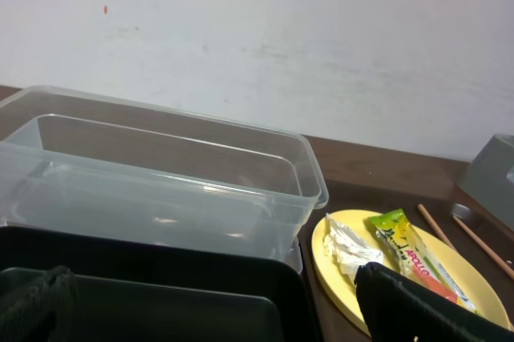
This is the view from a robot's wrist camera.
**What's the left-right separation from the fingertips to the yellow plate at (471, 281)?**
26.9cm right

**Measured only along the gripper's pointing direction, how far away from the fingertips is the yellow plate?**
around 16.7cm

